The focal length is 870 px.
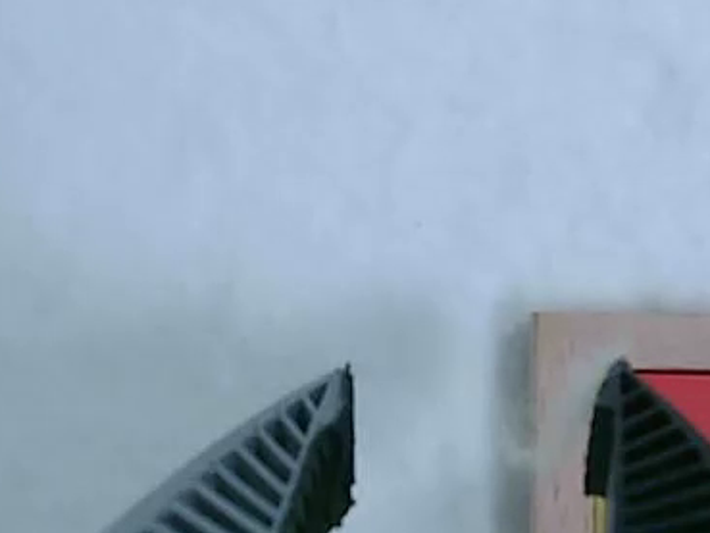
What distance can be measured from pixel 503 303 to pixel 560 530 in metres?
0.04

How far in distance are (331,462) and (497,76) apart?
0.08 meters

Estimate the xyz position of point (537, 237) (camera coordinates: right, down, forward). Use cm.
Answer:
(3.3, -0.5, 15.4)

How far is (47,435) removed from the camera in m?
0.16

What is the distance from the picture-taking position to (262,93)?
15.9cm

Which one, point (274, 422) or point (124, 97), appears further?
point (124, 97)

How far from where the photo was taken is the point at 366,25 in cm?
15.9

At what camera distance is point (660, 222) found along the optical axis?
152mm

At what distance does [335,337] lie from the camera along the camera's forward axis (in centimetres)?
15.6

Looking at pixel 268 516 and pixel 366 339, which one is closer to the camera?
pixel 268 516

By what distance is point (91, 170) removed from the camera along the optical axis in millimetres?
161

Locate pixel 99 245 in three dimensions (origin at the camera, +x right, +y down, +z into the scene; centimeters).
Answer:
(-4.6, -0.4, 16.0)

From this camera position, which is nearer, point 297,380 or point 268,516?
point 268,516

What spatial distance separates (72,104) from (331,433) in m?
0.09

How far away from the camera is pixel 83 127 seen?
16.2 cm

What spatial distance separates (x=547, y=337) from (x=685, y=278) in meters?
0.03

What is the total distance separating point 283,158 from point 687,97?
0.242 ft

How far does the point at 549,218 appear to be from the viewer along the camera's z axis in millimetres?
154

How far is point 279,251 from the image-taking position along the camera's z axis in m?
0.16

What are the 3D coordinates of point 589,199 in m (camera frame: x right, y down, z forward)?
(0.042, -0.012, 0.153)
